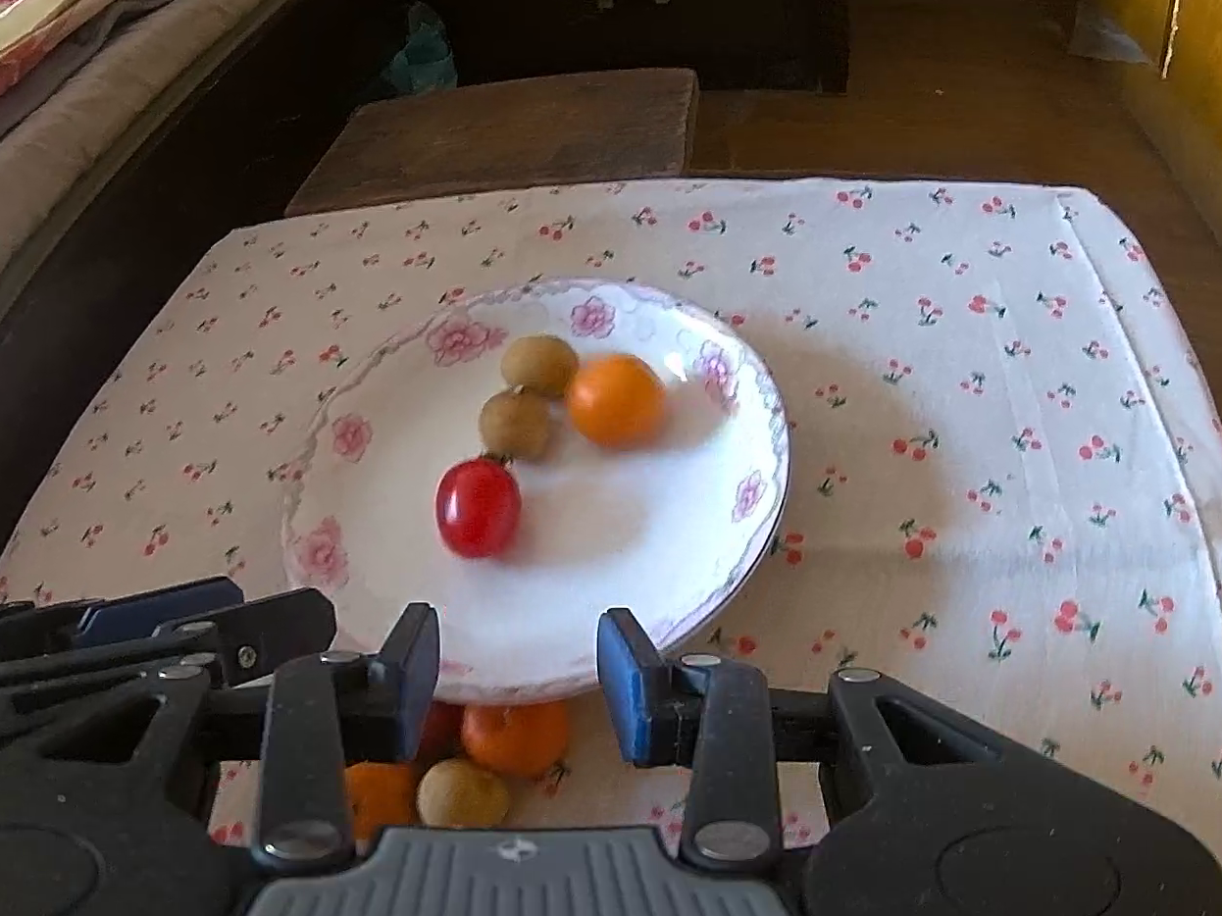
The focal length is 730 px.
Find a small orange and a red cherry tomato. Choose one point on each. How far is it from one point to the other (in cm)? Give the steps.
Small orange: pixel (615, 398), depth ≈ 26.5 cm
Red cherry tomato: pixel (479, 496), depth ≈ 25.1 cm
Gap in the image plane ≈ 6.0 cm
Depth gap = 26.5 − 25.1 = 1.4 cm
Total distance = √(gap in the image plane² + depth gap²) = √(6.0² + 1.4²) = 6.2 cm
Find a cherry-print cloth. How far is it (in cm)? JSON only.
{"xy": [1018, 523], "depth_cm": 21.6}
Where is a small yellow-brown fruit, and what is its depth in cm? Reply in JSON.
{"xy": [538, 363], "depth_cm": 28.8}
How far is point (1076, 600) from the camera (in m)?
0.192
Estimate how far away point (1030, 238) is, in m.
0.291
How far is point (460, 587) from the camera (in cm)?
25.9
